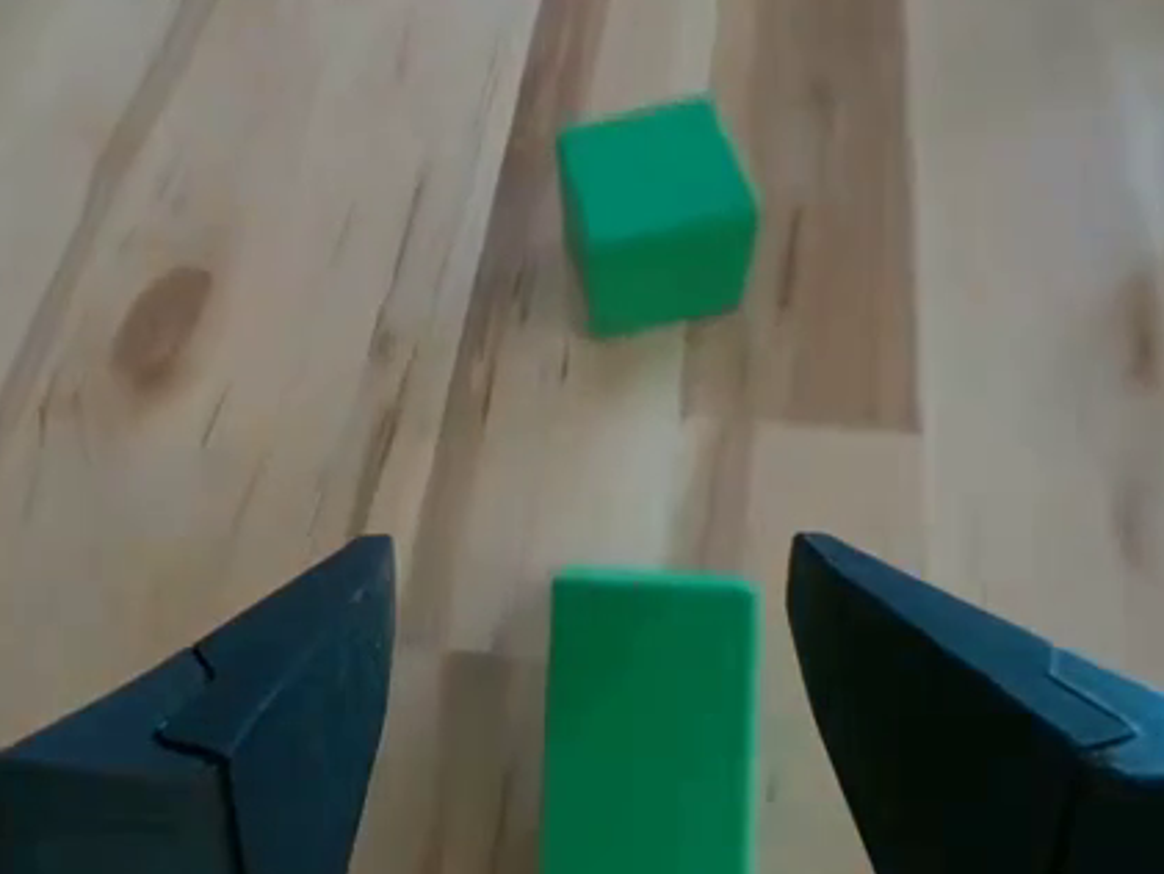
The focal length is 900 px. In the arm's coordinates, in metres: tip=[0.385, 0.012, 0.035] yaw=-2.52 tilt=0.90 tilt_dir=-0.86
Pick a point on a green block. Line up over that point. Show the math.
Green block: pixel (648, 728)
Going straight down, the gripper lands at: (608, 627)
Offset right in the picture ≈ 0.004 m
Offset up in the picture ≈ -0.013 m
Picture right, in the arm's axes = (cos(yaw), sin(yaw)) = (cos(-2.52), sin(-2.52)) = (-0.813, -0.582)
Picture up, in the arm's axes = (-sin(yaw), cos(yaw)) = (0.582, -0.813)
Move = offset right × picture right + offset up × picture up = 0.004 × (-0.813, -0.582) + (-0.013) × (0.582, -0.813) = (-0.011, 0.008) m
Target = tip + move = (0.385, 0.012) + (-0.011, 0.008) = (0.374, 0.020) m
Length of the move = √((-0.011)² + 0.008²) = 0.014 m
Already lined up (within 0.02 m)? 0.014 < 0.02, so yes
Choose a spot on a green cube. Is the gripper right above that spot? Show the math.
Green cube: pixel (659, 211)
Going straight down, the gripper lands at: (608, 627)
Offset right in the picture ≈ 0.012 m
Offset up in the picture ≈ 0.070 m
Picture right, in the arm's axes = (cos(yaw), sin(yaw)) = (cos(-2.52), sin(-2.52)) = (-0.813, -0.582)
Picture up, in the arm's axes = (-sin(yaw), cos(yaw)) = (0.582, -0.813)
Move = offset right × picture right + offset up × picture up = 0.012 × (-0.813, -0.582) + 0.070 × (0.582, -0.813) = (0.031, -0.064) m
Target = tip + move = (0.385, 0.012) + (0.031, -0.064) = (0.416, -0.052) m
Length of the move = √(0.031² + (-0.064)²) = 0.071 m
Lined up (within 0.02 m)? 0.071 ≥ 0.02, so no
